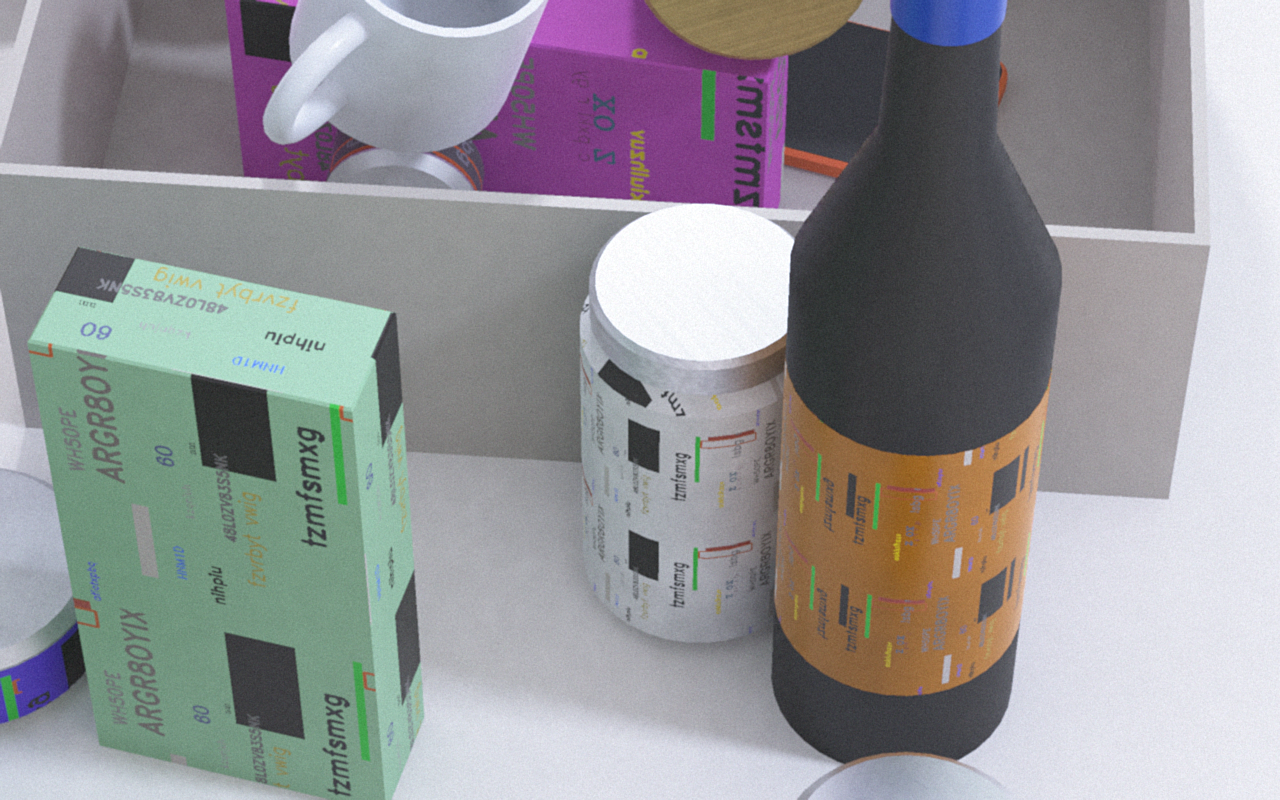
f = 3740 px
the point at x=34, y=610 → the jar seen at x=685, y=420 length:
21.4 cm
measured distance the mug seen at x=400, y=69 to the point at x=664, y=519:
16.5 cm
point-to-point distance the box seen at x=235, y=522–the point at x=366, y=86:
18.6 cm
